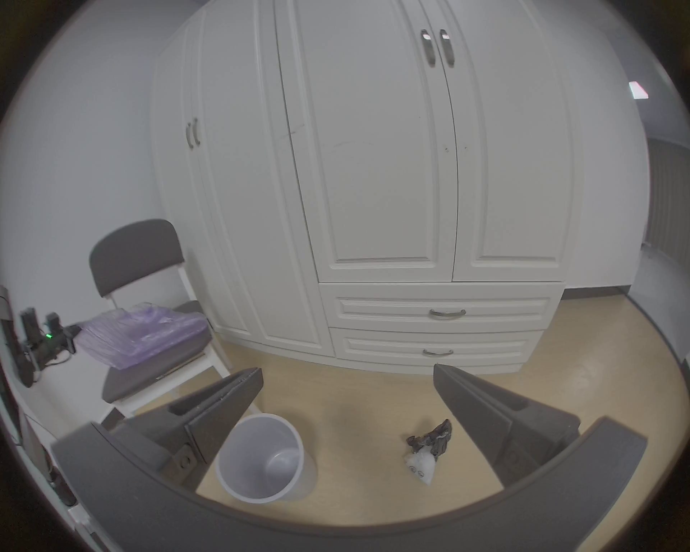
depth of the spot at pixel (382, 175)
About 40.3 cm.
Which one is closer up, the spot at pixel (392, 377) or the spot at pixel (323, 115)?
The spot at pixel (323, 115), by the look of it.
Is it more than 20 cm from the camera to the spot at pixel (405, 176)?
yes
Is the spot at pixel (322, 312) nearer to the camera than the spot at pixel (277, 201), or the other way round?
The closer one is the spot at pixel (277, 201).
What depth does the camera see the spot at pixel (245, 163) at?
Depth: 46.6 cm.
Report the point-to-point distance between the spot at pixel (382, 175) and the spot at pixel (277, 201).
Estimated: 30.2 cm.
how far away is the spot at pixel (405, 176) from the spot at pixel (245, 163)
approx 45.9 cm
